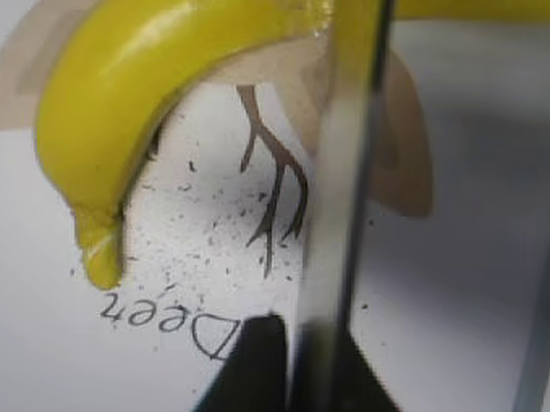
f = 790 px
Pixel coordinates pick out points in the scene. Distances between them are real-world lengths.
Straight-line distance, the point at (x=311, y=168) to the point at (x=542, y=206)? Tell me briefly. approx 0.070 meters
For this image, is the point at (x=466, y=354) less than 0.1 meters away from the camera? No.
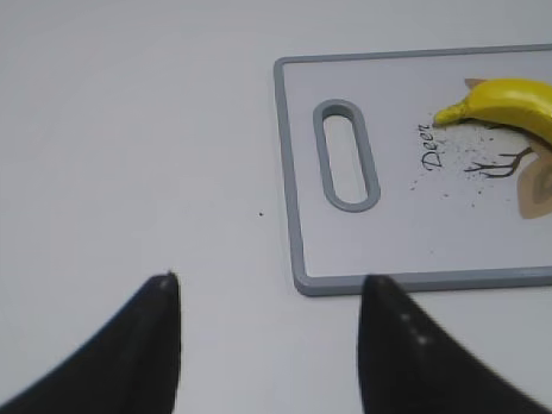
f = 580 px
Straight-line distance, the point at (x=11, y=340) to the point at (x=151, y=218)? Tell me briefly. approx 0.118 meters
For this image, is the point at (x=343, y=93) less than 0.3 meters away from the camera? No.
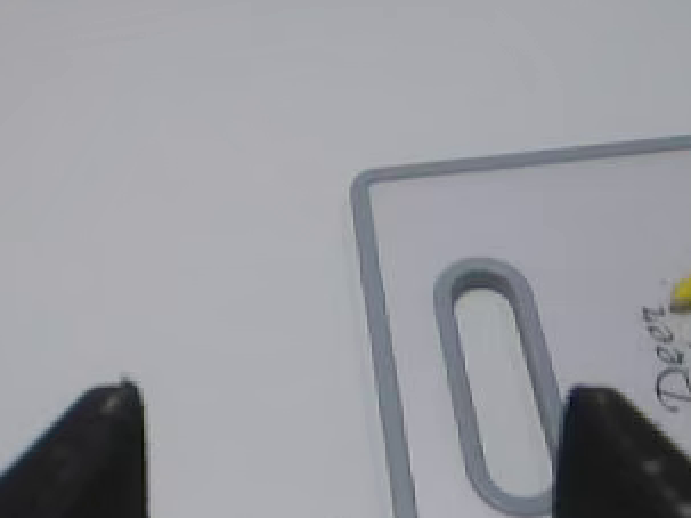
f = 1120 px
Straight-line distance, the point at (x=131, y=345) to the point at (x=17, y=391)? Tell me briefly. approx 0.048 meters
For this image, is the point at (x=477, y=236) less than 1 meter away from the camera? Yes.
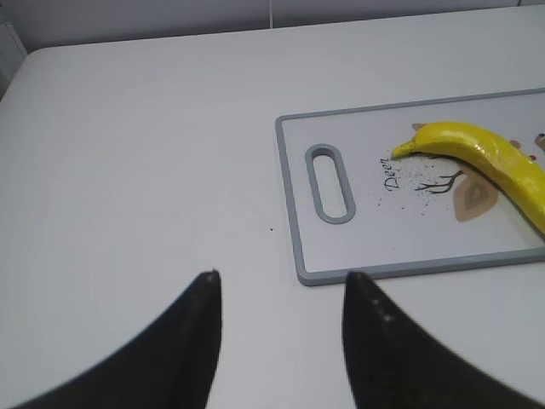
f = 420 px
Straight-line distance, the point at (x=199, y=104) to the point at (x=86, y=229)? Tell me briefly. approx 0.220 meters
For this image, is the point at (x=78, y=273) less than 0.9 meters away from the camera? Yes.
